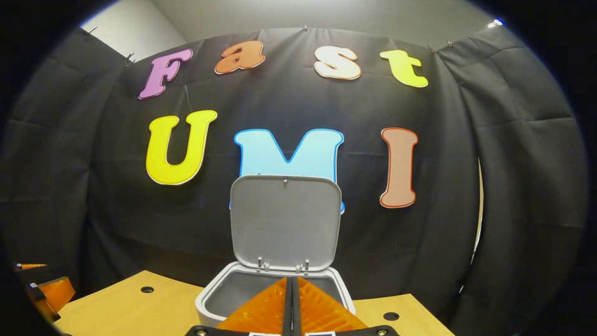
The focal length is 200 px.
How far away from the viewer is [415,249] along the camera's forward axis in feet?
1.86

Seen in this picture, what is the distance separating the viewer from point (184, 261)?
56.2 centimetres

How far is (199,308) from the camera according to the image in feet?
0.53

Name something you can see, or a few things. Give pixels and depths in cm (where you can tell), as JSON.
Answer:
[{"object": "lid", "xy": [286, 221], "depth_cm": 33.1}, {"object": "garbage bin", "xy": [215, 297]}]

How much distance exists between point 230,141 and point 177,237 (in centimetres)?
42.7

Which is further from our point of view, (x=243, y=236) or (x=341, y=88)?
(x=341, y=88)

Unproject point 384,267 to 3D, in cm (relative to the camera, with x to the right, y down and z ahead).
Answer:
(31.1, 38.4, 56.2)

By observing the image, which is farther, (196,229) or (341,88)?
(341,88)

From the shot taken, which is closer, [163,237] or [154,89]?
[163,237]

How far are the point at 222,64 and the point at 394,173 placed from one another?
810 millimetres

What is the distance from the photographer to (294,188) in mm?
323

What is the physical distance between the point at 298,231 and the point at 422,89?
77.5 centimetres

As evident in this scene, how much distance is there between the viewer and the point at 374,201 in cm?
58.3

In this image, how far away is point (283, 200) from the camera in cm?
32.5

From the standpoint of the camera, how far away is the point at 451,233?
551 mm

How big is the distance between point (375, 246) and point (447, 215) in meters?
0.32

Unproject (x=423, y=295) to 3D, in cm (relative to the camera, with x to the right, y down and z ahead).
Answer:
(53.2, 56.4, 52.6)

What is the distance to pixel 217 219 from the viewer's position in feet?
1.88
